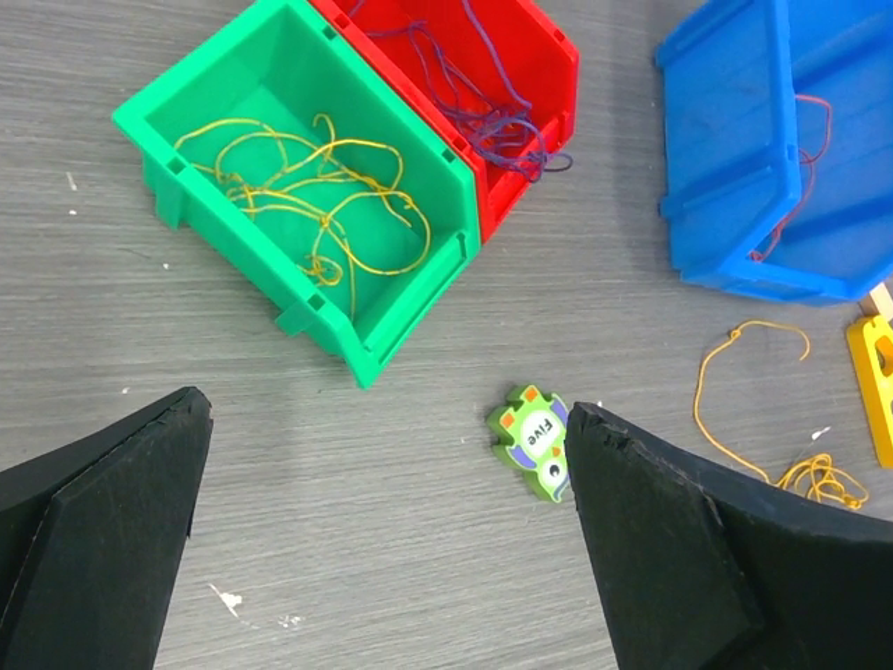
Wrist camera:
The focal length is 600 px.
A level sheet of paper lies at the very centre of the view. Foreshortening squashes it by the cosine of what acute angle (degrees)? 27
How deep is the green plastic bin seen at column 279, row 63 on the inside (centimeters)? 7.7
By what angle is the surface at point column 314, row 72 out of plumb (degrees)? 2
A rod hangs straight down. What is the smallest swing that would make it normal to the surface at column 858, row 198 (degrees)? 90
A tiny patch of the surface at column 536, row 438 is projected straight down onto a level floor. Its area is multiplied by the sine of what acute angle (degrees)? 89
